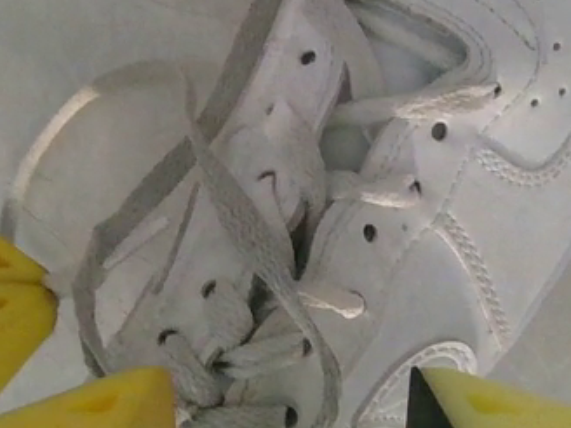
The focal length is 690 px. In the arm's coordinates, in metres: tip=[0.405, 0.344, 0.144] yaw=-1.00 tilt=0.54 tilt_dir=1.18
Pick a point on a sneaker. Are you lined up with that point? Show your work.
Sneaker: pixel (425, 117)
Going straight down, the gripper lands at: (368, 314)
Offset right in the image ≈ 0.011 m
Offset up in the image ≈ 0.039 m
Image right, in the arm's axes = (cos(yaw), sin(yaw)) = (cos(-1.00), sin(-1.00)) = (0.540, -0.841)
Image up, in the arm's axes = (-sin(yaw), cos(yaw)) = (0.841, 0.540)
Move = offset right * image right + offset up * image up = 0.011 * (0.540, -0.841) + 0.039 * (0.841, 0.540) = (0.039, 0.012) m
Goal = tip + move = (0.405, 0.344) + (0.039, 0.012) = (0.444, 0.356) m
Length of the move = sqrt(0.039^2 + 0.012^2) = 0.041 m
Lined up (within 0.02 m)? 0.041 >= 0.02, so no
